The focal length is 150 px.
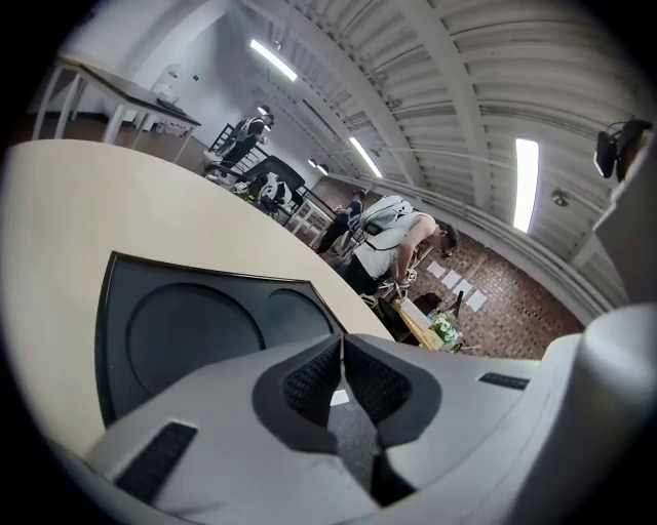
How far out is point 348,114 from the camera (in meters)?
2.79

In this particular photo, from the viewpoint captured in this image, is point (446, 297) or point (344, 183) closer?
point (446, 297)

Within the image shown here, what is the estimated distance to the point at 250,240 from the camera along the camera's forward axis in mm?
317

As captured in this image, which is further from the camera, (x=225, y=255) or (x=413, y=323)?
(x=413, y=323)

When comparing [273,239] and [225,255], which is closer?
[225,255]

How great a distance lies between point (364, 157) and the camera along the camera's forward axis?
3079mm

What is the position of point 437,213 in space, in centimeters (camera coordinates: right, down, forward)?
(210.1, -94.1, 293.2)

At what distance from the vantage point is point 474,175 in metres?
1.59

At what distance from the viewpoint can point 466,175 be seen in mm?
1957

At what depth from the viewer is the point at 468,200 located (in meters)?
2.38

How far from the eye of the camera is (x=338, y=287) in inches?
19.75

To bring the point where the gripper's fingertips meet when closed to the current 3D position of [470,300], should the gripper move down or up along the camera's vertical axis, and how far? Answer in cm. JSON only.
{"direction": "down", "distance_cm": 64.1}

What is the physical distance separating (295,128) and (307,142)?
22.05 inches

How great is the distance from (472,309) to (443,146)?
2614mm

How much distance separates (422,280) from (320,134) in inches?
190.24

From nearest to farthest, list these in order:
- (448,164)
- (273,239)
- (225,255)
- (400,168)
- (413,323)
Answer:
(225,255)
(273,239)
(413,323)
(448,164)
(400,168)

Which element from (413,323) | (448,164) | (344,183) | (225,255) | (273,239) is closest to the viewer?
(225,255)

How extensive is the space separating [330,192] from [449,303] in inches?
163.31

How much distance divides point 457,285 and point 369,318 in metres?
2.57

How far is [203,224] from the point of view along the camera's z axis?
230 millimetres

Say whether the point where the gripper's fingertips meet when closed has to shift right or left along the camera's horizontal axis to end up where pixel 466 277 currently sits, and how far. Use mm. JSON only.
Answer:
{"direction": "right", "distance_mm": 2122}

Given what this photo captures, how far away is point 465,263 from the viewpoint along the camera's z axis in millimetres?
2262

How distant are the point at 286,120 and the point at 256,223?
17.209 feet

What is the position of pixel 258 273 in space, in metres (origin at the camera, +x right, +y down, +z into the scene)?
(-0.146, 0.028, 0.255)

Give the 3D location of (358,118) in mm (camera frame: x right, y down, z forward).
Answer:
(414, -3097, 2719)

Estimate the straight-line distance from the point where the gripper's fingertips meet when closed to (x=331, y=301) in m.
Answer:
0.28

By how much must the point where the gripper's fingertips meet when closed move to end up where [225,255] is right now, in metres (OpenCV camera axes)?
(-0.201, -0.056, 0.114)
